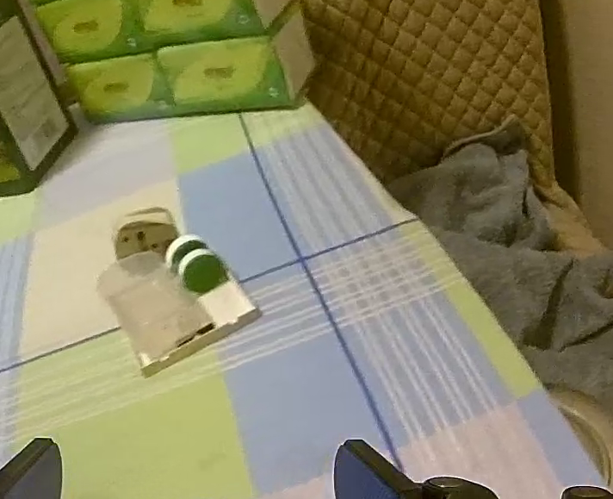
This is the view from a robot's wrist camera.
the blue towel near (545,252) z distance from camera - 73.8 cm
lens-to-spot at pixel (463,56) distance - 84.5 cm
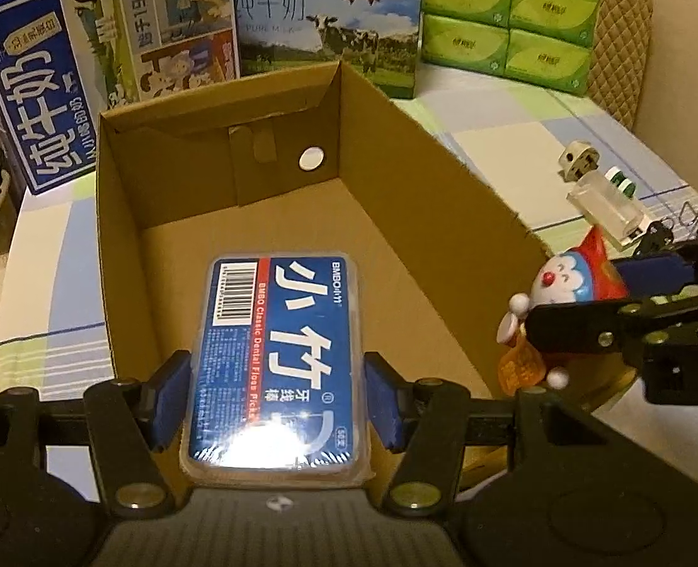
the spot at pixel (288,291) z distance from camera - 15.2 cm
lens-to-spot at pixel (654,430) distance - 29.6 cm
